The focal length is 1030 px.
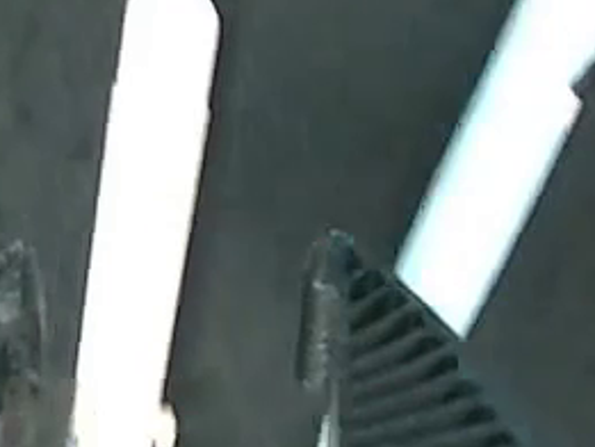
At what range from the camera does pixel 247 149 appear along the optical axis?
149 millimetres

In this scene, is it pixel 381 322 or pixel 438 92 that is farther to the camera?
pixel 438 92

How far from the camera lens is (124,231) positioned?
0.144 metres

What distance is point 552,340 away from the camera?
0.548 feet

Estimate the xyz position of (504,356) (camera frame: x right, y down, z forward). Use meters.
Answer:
(0.031, 0.020, 0.167)

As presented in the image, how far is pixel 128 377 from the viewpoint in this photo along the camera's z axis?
147mm

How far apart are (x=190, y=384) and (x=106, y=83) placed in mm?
49

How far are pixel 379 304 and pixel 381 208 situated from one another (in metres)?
0.037

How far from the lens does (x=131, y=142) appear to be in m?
0.141

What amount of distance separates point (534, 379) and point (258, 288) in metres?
0.045

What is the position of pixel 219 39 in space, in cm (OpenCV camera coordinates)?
(-1.1, -2.6, 14.3)

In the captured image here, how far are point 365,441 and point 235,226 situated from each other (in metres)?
0.058

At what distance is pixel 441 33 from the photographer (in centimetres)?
14.7

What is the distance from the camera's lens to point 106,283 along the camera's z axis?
5.73 inches

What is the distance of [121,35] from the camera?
0.141 meters

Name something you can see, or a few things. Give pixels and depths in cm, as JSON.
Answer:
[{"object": "loose white pen", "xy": [142, 185], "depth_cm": 14.2}]

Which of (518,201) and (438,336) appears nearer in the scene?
(438,336)

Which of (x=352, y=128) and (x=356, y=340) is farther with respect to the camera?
(x=352, y=128)
